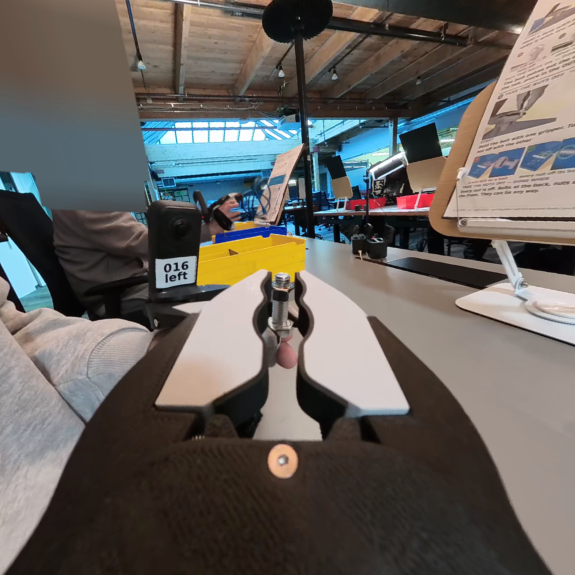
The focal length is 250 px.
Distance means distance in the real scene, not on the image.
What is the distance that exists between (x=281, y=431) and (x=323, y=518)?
21.4 centimetres

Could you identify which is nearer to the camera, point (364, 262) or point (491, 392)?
point (491, 392)

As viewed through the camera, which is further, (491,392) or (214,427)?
(491,392)

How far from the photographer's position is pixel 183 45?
3.565 meters

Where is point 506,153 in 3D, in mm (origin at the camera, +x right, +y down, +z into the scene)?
(293, -179, 340)

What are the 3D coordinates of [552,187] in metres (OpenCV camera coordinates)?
(0.305, -0.115, 0.293)

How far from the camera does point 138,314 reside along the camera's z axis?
1.013m

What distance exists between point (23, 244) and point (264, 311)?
3.635 ft

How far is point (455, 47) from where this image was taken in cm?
465.0

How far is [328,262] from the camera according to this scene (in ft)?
2.582

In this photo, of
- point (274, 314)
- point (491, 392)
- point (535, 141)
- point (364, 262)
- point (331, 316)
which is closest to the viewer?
point (331, 316)

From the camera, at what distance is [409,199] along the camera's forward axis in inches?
86.08

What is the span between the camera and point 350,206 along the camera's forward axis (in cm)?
299.5

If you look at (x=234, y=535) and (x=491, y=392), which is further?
(x=491, y=392)

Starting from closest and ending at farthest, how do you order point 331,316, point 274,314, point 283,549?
1. point 283,549
2. point 331,316
3. point 274,314

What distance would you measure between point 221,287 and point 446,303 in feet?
1.296

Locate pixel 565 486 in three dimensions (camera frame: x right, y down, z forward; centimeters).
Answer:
(18.6, 13.4, 17.0)

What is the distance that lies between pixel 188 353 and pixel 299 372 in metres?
0.035

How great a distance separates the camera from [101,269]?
0.934m

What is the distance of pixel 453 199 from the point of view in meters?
0.389

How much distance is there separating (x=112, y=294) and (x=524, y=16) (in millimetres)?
5152

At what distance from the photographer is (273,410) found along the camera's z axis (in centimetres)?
25.8

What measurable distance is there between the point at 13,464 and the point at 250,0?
4.750m
